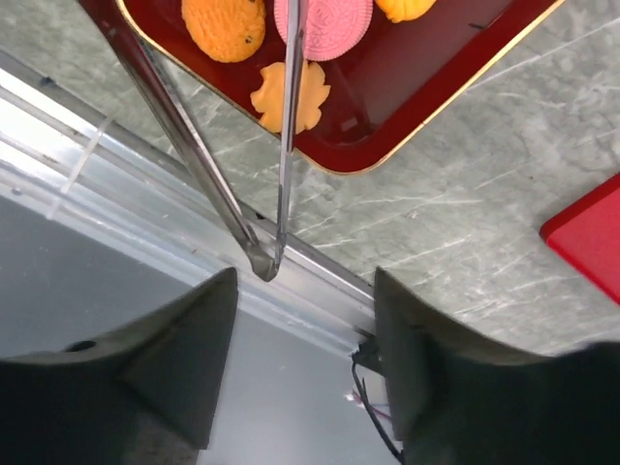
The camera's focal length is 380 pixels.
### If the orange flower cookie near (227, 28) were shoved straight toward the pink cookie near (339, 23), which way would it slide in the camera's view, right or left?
Right

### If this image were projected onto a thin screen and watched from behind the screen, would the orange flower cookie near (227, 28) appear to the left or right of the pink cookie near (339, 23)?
Right

